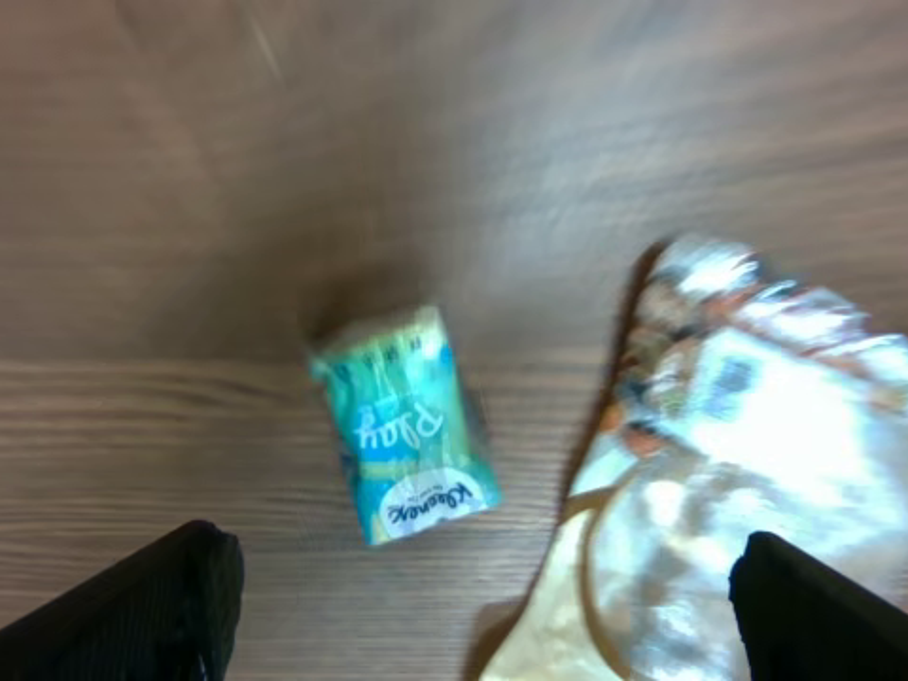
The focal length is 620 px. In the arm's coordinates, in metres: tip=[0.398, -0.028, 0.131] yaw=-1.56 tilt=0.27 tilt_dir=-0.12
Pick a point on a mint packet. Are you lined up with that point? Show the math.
Mint packet: pixel (384, 369)
Spot straight below the gripper: (465, 362)
Gap right in the image ≈ -0.026 m
Gap up in the image ≈ 0.004 m
Image right, in the arm's axes = (cos(yaw), sin(yaw)) = (cos(-1.56), sin(-1.56)) = (0.011, -1.000)
Image up, in the arm's axes = (-sin(yaw), cos(yaw)) = (1.000, 0.011)
Move = gap right × image right + gap up × image up = -0.026 × (0.011, -1.000) + 0.004 × (1.000, 0.011) = (0.004, 0.026) m
New position = tip + move = (0.398, -0.028) + (0.004, 0.026) = (0.402, -0.002) m
Distance to move = √(0.004² + 0.026²) = 0.026 m
Lined up (within 0.02 m)? 0.026 ≥ 0.02, so no
